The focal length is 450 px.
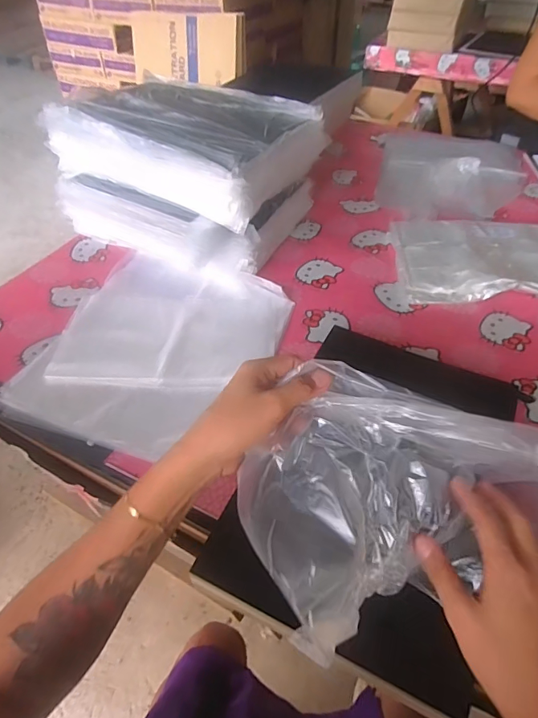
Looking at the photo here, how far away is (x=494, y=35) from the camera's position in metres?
2.223

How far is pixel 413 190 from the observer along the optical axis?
101.1 cm

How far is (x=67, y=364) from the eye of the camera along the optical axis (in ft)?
2.173

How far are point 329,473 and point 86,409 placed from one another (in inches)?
15.19

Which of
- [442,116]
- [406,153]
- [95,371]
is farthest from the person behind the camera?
[442,116]

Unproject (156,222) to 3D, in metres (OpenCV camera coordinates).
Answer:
(-0.180, -0.219, 0.725)

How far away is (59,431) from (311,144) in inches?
25.32

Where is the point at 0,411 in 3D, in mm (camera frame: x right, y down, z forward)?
(-360, 70, 604)

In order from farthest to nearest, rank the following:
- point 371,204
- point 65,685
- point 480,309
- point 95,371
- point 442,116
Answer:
point 442,116
point 371,204
point 480,309
point 95,371
point 65,685

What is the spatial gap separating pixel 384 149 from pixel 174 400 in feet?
3.178

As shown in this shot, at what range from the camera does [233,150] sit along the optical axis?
691 mm

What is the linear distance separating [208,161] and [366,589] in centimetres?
58.5

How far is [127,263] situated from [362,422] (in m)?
0.632

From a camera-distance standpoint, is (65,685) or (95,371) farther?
(95,371)

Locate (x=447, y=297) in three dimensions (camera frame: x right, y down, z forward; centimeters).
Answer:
(30.6, -10.5, 77.2)

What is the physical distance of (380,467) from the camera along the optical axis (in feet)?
1.192

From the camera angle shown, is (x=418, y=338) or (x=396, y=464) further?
(x=418, y=338)

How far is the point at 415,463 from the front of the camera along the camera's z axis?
0.380m

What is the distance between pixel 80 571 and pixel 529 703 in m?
0.312

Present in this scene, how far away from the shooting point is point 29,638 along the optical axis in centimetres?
31.5

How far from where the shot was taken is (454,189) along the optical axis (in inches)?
40.46

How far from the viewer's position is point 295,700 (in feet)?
3.699
